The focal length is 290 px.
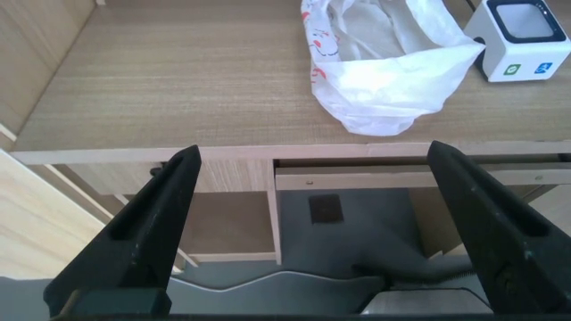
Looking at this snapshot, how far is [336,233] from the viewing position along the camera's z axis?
103.4 centimetres

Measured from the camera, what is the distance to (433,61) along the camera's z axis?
0.327 m

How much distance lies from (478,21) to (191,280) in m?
0.975

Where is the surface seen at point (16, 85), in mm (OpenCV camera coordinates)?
(-346, -108, 371)

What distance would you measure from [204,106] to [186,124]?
0.037m

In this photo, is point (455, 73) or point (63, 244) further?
point (63, 244)

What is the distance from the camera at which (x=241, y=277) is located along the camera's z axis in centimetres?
95.3

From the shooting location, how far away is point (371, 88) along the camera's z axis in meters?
0.320

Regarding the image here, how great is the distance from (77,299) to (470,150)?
0.432 meters

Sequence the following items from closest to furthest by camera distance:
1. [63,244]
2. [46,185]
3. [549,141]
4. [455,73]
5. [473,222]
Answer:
[473,222]
[455,73]
[549,141]
[46,185]
[63,244]

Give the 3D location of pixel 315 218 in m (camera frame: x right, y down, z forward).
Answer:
(0.103, 0.177, 1.055)

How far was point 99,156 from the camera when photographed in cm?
36.5

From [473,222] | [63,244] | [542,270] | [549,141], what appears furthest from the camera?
[63,244]

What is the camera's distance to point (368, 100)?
1.073 ft

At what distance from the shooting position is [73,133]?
0.370 m

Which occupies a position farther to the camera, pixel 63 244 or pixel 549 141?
pixel 63 244

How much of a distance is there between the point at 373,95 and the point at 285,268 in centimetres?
77.0

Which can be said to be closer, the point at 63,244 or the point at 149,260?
the point at 149,260

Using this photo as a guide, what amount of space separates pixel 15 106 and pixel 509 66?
0.660m

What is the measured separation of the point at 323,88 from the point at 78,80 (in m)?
0.355

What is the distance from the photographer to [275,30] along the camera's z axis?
0.488m

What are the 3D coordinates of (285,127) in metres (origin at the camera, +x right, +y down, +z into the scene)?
(-0.002, -0.054, 0.378)

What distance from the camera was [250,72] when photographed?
1.419 feet
